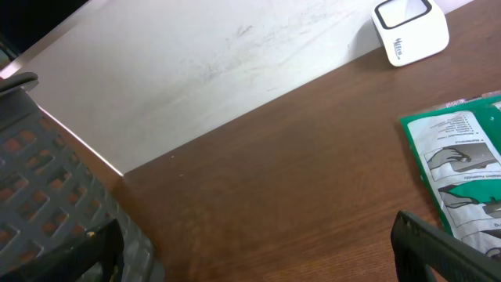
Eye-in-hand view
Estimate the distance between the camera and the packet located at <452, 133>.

~263 mm

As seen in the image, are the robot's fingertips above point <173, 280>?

yes

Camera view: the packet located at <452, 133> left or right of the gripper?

right

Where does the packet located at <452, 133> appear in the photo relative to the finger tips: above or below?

above

